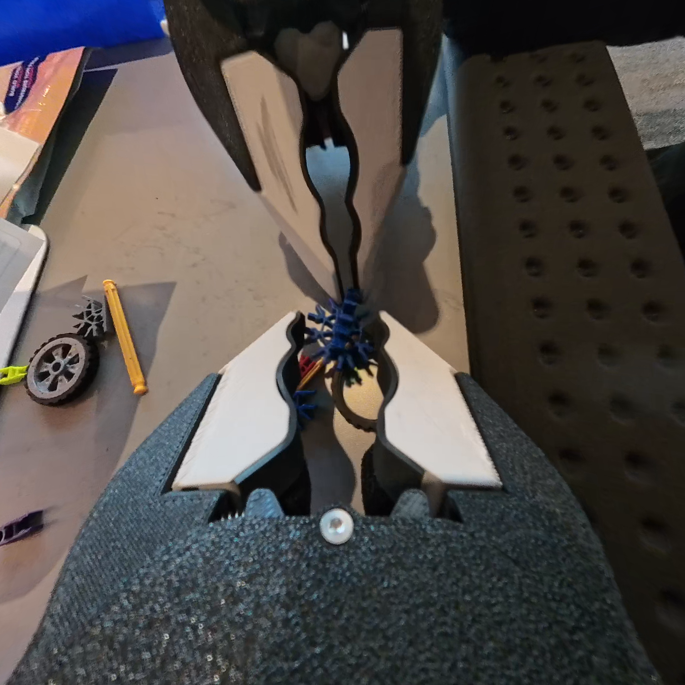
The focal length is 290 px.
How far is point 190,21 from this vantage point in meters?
0.094

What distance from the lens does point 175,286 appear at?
0.192 metres

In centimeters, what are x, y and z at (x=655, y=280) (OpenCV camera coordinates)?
(14.2, -2.8, 13.1)

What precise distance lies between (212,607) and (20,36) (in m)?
0.509

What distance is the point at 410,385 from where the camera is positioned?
0.088 meters

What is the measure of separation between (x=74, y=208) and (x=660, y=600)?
15.58 inches

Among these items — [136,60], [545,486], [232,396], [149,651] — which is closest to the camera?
[149,651]

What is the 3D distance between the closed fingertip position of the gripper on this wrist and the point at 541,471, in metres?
0.108

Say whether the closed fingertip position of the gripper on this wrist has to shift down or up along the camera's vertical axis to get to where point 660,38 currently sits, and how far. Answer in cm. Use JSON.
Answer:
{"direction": "up", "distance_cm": 18.6}

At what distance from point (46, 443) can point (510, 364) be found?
258 millimetres

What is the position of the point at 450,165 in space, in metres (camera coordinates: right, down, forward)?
(0.072, -0.117, 0.191)

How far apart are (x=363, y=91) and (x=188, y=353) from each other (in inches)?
6.23

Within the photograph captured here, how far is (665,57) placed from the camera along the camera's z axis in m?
1.099

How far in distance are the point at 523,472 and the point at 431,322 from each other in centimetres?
10.5

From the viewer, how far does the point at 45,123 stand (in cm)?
23.2

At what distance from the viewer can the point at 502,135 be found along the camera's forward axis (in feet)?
0.538

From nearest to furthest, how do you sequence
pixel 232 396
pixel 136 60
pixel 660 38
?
pixel 232 396
pixel 660 38
pixel 136 60

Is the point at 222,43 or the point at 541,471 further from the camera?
the point at 222,43

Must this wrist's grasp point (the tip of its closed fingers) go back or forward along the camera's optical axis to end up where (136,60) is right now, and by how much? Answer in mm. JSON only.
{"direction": "forward", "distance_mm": 127}

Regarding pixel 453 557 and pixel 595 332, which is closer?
pixel 453 557

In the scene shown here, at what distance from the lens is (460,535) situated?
0.050m

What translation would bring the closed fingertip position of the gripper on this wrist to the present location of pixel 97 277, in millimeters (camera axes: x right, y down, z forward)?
(-174, -31, 52)

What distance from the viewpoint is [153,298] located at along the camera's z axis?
19.2cm

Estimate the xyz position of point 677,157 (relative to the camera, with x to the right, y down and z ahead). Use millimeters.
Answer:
(233, -128, 200)

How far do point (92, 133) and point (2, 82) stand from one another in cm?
10.8

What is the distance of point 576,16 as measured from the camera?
171mm

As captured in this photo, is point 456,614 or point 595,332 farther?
point 595,332
